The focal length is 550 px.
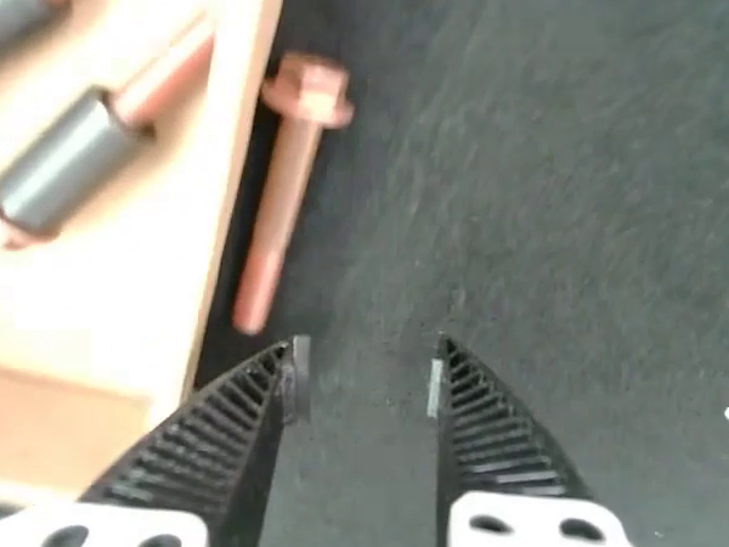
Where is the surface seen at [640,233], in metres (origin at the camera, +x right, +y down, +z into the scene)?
(0.071, -0.010, 0.144)

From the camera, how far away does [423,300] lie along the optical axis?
0.501 ft

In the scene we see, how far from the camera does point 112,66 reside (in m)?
0.126

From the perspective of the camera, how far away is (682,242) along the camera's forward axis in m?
0.146

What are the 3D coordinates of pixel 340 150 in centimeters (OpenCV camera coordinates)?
(-0.6, -3.0, 13.3)

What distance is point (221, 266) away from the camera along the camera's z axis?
0.502 ft

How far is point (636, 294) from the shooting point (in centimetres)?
15.3

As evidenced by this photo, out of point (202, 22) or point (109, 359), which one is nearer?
point (202, 22)

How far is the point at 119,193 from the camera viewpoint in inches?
5.56

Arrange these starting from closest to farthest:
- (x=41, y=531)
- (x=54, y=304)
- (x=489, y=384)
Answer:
(x=41, y=531) → (x=489, y=384) → (x=54, y=304)

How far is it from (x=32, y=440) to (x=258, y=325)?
72mm

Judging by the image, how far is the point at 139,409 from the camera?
0.170 meters

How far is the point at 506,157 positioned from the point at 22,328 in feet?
0.467

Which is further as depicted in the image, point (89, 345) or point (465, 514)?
point (89, 345)

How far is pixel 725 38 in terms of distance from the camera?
11.9 cm

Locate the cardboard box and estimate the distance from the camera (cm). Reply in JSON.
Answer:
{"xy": [108, 308], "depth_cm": 15.7}

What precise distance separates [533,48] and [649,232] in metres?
0.059

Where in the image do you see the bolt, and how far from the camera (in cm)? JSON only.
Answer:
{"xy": [284, 212], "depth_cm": 13.7}

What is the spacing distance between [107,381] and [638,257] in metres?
0.156
